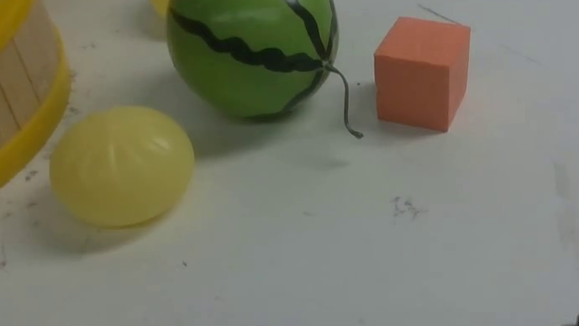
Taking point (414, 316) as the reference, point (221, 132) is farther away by 9.5 cm.
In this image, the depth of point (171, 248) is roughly 31.4 cm.
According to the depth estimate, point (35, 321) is 29.6 cm from the camera.
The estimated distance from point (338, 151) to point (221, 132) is 5.9 cm.
